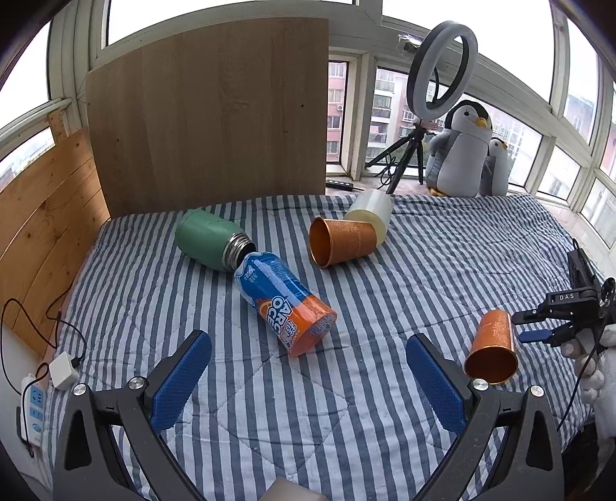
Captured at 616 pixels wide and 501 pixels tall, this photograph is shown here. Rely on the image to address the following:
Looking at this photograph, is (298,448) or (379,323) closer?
(298,448)

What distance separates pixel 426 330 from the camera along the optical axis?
280 mm

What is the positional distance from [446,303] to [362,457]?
0.802 feet

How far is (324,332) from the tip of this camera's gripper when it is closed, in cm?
14.4

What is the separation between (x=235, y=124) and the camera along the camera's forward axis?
0.391 m

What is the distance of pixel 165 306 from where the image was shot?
0.950ft

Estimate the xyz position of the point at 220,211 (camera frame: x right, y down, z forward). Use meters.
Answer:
(-0.177, -0.101, 0.447)

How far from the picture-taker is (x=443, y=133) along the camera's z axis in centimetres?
50.0

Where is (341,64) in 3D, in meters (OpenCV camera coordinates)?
(0.078, -0.461, 0.408)

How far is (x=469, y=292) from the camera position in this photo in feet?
1.062

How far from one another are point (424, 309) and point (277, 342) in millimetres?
207

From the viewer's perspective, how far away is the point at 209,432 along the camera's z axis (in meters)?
0.184

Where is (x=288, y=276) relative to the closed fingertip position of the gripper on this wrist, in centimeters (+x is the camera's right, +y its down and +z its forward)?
(-2.3, -1.8, 13.6)

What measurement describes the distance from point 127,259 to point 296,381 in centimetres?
37.3

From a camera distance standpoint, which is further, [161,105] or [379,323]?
[161,105]

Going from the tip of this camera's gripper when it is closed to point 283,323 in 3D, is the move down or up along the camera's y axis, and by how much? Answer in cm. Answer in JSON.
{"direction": "down", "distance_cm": 2.7}

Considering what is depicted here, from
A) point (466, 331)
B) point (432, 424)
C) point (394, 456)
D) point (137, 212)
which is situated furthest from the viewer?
point (137, 212)

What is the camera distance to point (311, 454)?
17.9 cm

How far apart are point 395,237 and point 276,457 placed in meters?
0.384

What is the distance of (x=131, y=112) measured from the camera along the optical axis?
0.315 metres

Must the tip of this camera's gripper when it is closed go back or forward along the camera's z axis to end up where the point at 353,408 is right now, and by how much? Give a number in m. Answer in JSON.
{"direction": "forward", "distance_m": 0.084}

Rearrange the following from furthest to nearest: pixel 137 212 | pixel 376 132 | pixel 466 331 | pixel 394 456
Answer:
pixel 376 132 > pixel 137 212 > pixel 466 331 > pixel 394 456

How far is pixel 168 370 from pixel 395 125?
2.234 ft

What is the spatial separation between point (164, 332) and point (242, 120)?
39.4 cm

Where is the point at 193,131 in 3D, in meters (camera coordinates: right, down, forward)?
(-0.230, -0.259, 0.381)

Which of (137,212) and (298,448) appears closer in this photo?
(298,448)

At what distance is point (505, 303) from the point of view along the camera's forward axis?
30.4 centimetres
